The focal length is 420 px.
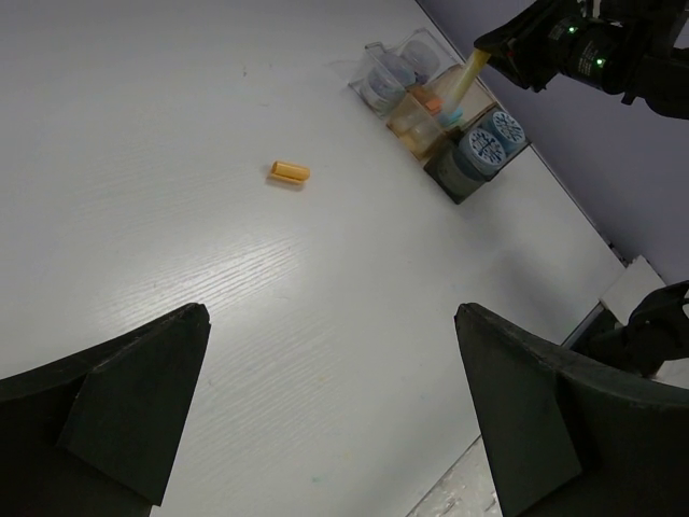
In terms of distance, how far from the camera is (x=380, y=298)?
0.459 metres

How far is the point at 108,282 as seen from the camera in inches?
13.62

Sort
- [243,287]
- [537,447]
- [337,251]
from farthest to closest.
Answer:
1. [337,251]
2. [243,287]
3. [537,447]

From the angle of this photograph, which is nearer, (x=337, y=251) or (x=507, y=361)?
(x=507, y=361)

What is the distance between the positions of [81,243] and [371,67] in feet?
1.376

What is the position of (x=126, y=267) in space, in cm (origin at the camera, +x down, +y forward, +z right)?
(0.2, 35.8, -18.9)

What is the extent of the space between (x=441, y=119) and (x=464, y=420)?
409mm

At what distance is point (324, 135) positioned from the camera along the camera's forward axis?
533 millimetres

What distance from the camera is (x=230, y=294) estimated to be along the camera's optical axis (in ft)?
1.272

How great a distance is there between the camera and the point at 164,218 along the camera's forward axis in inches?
15.42

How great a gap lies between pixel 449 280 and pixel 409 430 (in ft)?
0.624

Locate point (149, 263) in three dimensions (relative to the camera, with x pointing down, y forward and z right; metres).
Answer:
(-0.001, 0.368, -0.174)

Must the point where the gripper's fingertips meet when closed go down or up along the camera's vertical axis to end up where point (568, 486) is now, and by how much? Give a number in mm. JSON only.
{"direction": "down", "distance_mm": 25}

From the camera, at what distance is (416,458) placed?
39.6 cm

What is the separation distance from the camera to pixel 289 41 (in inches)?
22.95

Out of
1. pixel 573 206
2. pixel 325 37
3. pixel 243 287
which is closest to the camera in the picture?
pixel 243 287

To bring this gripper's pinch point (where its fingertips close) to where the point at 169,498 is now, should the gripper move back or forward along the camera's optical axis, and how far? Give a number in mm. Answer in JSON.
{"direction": "forward", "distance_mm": 151}

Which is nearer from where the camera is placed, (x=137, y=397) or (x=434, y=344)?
(x=137, y=397)

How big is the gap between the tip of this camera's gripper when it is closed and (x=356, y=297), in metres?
0.298

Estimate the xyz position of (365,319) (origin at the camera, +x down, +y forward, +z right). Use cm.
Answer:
(5.7, 43.9, 1.9)

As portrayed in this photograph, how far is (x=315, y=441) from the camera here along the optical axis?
0.363 metres

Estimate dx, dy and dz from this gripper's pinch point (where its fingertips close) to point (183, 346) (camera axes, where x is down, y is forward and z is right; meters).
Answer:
(0.009, -0.019, -0.045)

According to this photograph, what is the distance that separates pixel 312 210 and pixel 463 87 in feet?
0.965

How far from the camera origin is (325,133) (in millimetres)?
535

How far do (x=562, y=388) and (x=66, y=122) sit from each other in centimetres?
46.3

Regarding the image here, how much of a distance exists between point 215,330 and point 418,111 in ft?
1.264

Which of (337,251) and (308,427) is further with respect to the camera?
(337,251)
